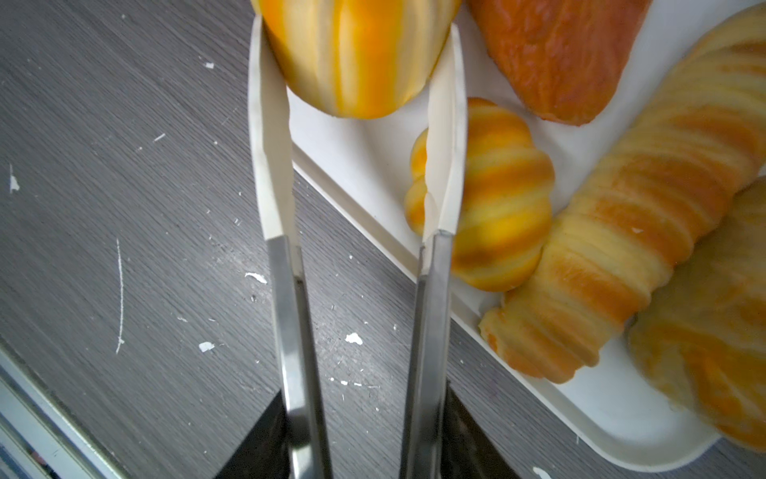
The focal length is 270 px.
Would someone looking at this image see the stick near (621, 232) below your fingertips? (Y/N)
N.

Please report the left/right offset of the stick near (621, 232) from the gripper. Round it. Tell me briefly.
Should be 12 centimeters right.

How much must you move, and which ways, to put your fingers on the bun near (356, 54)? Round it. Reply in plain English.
0 centimeters left, 10 centimeters up and 4 centimeters forward, relative to the hand.

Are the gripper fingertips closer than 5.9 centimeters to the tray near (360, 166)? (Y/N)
N

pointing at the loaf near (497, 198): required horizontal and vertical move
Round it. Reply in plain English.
5 centimeters right and 5 centimeters up to line up with the loaf near (497, 198).

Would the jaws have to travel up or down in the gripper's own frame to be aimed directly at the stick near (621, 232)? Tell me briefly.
Go up.

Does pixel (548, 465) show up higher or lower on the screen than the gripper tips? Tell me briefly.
Pixel (548, 465) is lower in the shot.

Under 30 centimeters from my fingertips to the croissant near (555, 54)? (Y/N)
Y

